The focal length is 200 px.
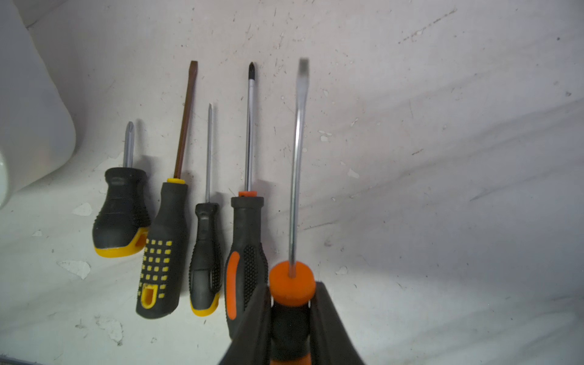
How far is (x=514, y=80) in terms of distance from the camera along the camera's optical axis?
164 millimetres

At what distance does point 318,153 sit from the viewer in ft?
0.56

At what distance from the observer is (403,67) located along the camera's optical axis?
0.17 meters

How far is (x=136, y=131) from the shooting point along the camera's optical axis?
17.9cm

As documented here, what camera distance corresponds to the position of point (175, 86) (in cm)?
17.9

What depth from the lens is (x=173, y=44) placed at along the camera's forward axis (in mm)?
181

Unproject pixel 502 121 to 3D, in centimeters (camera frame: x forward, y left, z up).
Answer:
(16.3, -17.1, 4.4)

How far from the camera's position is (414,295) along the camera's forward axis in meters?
0.16

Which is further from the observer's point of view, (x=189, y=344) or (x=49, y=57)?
(x=49, y=57)

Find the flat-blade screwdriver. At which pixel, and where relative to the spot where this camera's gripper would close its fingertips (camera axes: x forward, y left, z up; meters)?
[292, 284], offset (-0.013, -0.001, 0.012)

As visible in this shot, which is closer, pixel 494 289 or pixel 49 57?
pixel 494 289

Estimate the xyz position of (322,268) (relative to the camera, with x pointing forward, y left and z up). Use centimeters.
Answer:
(16.4, -2.7, -6.6)

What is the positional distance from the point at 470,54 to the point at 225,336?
0.962 feet

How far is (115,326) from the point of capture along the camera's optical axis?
6.72 inches

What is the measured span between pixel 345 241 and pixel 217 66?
17.6 centimetres

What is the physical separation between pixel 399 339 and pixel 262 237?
129mm

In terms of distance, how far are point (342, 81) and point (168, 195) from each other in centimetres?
16.3
